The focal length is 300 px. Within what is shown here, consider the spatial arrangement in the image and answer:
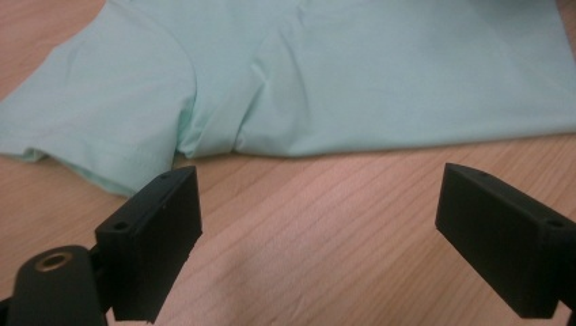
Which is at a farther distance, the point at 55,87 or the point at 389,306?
the point at 55,87

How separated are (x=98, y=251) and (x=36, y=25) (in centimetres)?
23.3

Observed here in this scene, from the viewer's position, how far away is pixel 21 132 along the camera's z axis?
16.3 cm

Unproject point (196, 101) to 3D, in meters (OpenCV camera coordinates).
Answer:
(-0.054, -0.036, 0.173)

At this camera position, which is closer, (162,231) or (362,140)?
(162,231)

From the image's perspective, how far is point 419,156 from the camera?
0.157m

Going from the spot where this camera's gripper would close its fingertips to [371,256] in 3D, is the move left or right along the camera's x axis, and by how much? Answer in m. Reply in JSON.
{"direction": "right", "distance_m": 0.028}

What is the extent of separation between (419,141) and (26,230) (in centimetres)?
20.0

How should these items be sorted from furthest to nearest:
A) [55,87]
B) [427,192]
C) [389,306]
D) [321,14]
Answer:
[321,14], [55,87], [427,192], [389,306]

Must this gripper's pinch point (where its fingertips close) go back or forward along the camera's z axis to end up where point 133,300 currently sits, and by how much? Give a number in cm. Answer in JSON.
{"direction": "back", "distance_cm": 4.7}

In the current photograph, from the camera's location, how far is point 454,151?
0.520ft

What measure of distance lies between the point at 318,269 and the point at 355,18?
174 millimetres

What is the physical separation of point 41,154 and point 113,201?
0.168ft

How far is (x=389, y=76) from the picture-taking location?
0.597 ft

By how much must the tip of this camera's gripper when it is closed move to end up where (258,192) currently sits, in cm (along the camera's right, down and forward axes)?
(-2.4, 0.7, 3.4)

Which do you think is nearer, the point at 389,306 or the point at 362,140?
the point at 389,306

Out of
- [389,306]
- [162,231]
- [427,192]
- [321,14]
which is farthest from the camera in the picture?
[321,14]

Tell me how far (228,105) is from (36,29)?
6.52 inches

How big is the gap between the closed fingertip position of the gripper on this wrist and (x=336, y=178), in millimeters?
41

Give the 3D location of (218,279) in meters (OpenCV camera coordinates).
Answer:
(-0.031, 0.051, 0.128)

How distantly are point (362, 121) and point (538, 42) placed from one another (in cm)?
14.7

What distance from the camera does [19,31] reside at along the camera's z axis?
0.676ft

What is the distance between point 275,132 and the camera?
156 mm

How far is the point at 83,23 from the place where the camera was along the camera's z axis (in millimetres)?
211

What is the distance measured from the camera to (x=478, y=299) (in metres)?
0.124

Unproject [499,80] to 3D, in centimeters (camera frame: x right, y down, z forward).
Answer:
(12.9, -5.1, 17.9)

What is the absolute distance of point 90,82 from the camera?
0.183m
